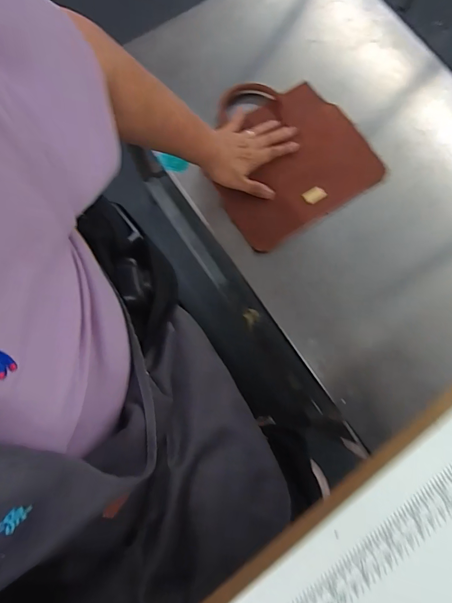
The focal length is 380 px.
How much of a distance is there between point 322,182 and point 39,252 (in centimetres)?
50.2

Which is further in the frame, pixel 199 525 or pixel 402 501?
pixel 199 525

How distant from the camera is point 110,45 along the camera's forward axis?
0.34 meters

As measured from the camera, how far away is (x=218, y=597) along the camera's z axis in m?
0.27

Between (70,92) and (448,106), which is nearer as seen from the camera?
(70,92)

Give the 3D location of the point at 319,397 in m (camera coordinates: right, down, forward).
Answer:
(0.214, 0.220, 0.873)

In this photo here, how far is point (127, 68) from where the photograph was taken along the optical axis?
13.88 inches

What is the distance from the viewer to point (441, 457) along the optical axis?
10.78 inches

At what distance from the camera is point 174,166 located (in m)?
0.62

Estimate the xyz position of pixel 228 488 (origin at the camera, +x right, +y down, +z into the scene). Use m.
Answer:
(0.003, 0.206, 0.419)

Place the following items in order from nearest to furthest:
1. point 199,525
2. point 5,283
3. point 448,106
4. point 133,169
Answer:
point 5,283, point 199,525, point 448,106, point 133,169

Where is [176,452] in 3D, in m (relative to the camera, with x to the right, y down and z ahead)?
(-0.055, 0.165, 0.418)

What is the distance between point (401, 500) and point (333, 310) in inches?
12.61

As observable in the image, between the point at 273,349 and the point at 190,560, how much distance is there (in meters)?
0.57

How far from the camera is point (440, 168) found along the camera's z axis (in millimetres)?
610

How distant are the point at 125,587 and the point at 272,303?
411mm

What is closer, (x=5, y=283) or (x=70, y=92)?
(x=5, y=283)

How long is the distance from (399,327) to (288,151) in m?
0.32

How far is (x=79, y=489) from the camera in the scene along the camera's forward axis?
24.9 centimetres

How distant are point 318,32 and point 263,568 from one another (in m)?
0.80

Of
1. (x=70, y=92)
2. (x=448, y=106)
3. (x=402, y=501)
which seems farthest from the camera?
(x=448, y=106)

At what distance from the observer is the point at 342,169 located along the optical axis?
0.62 m

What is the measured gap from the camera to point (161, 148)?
46.9cm
